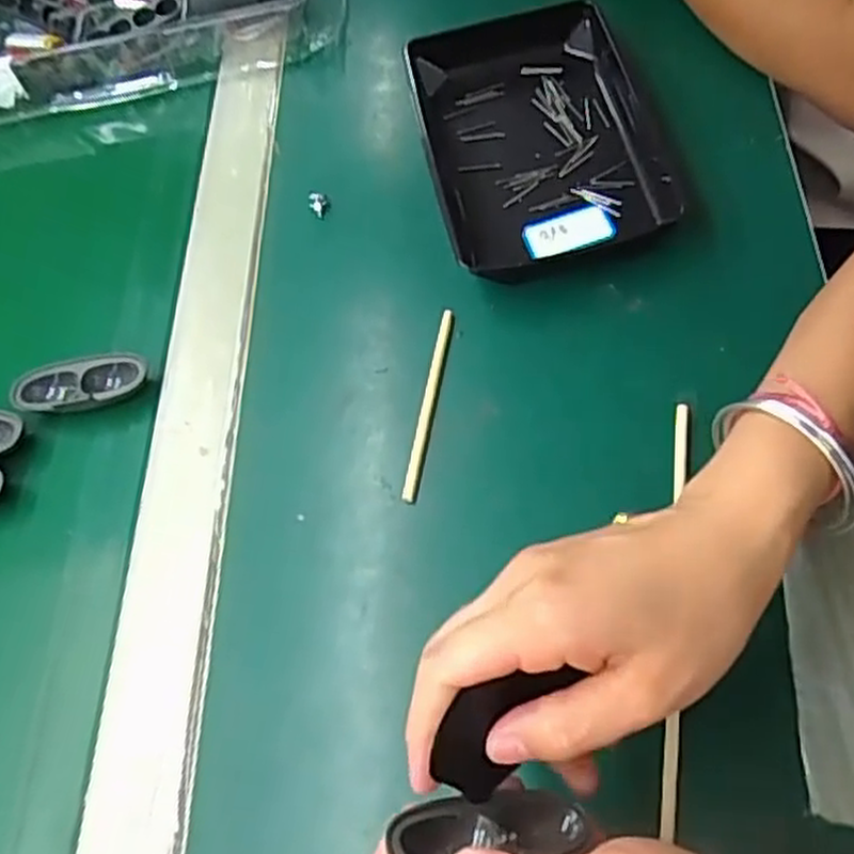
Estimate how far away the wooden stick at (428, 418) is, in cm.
40.3
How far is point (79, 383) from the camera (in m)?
0.412
